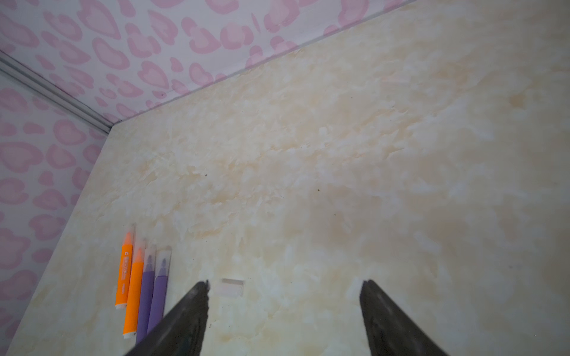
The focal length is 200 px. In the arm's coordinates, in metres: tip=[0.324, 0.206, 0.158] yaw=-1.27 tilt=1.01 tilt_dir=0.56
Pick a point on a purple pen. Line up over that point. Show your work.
Purple pen: pixel (163, 261)
Spot straight below the gripper: (337, 294)
Error right in the image: about -0.268 m
Error up in the image: about 0.042 m
Image right, in the arm's axes = (cos(yaw), sin(yaw)) = (cos(-1.27), sin(-1.27)) = (0.296, -0.955)
Image up, in the arm's axes = (-sin(yaw), cos(yaw)) = (0.955, 0.296)
Move = error right * image right + error up * image up = -0.268 * (0.296, -0.955) + 0.042 * (0.955, 0.296) = (-0.039, 0.268) m
Target = tip + move = (0.324, 0.206) + (-0.039, 0.268) = (0.285, 0.474) m
Length of the move = sqrt((-0.039)^2 + 0.268^2) = 0.271 m
Already lined up (within 0.02 m)? 0.271 >= 0.02, so no
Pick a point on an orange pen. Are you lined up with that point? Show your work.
Orange pen: pixel (131, 314)
Spot straight below the gripper: (337, 294)
Error right in the image: about -0.301 m
Error up in the image: about -0.026 m
Image right, in the arm's axes = (cos(yaw), sin(yaw)) = (cos(-1.27), sin(-1.27)) = (0.296, -0.955)
Image up, in the arm's axes = (-sin(yaw), cos(yaw)) = (0.955, 0.296)
Move = error right * image right + error up * image up = -0.301 * (0.296, -0.955) + (-0.026) * (0.955, 0.296) = (-0.114, 0.280) m
Target = tip + move = (0.324, 0.206) + (-0.114, 0.280) = (0.210, 0.486) m
Length of the move = sqrt((-0.114)^2 + 0.280^2) = 0.302 m
Lined up (within 0.02 m)? 0.302 >= 0.02, so no
